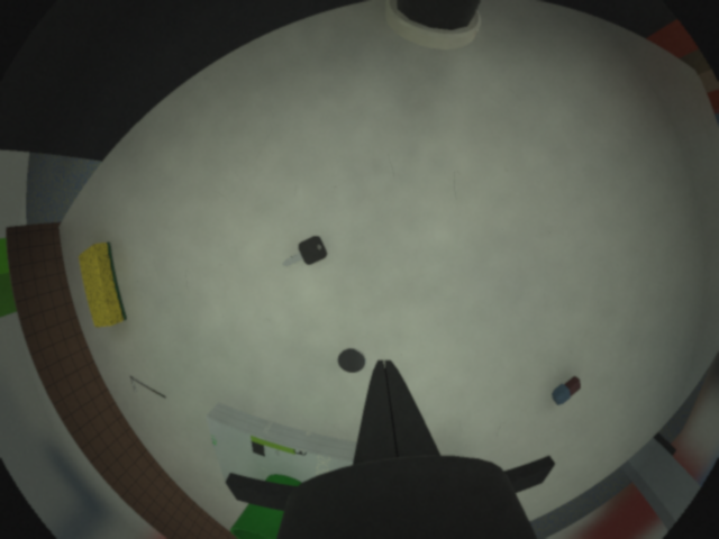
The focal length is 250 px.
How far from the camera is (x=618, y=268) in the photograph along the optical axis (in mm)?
172

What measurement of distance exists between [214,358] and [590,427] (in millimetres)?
512

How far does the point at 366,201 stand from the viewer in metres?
0.19

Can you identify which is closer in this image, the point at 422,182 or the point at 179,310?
the point at 422,182

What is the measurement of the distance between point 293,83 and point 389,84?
0.08m

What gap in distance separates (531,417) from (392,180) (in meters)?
0.29

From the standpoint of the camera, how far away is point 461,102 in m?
0.17

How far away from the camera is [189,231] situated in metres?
0.20

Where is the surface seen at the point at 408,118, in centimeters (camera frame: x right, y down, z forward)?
(3.9, -12.0, 17.3)

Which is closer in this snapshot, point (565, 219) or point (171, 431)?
point (565, 219)

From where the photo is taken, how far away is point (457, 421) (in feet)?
0.69

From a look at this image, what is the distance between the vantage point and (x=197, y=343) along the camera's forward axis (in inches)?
8.70

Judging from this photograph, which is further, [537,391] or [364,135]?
[537,391]

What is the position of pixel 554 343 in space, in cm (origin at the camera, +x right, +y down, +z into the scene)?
(19.4, 7.3, 19.1)

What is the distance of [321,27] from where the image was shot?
0.16m

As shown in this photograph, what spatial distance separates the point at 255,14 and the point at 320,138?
1.120 ft

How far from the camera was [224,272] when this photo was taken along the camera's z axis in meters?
0.20
